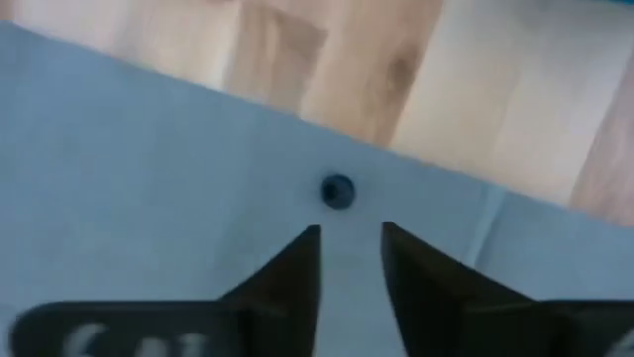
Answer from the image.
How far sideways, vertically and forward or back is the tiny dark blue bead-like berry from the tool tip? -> 0.3 centimeters to the left, then 0.1 centimeters up, then 3.9 centimeters forward.
